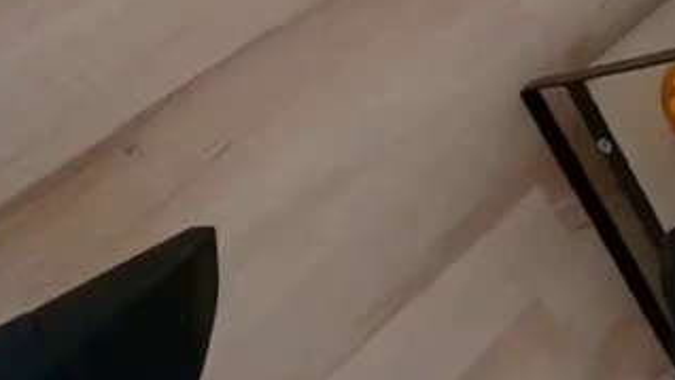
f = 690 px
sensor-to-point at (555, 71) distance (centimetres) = 35.9
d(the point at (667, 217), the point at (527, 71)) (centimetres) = 10.2
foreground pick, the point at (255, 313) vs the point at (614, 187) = point at (255, 313)
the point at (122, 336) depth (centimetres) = 7.7
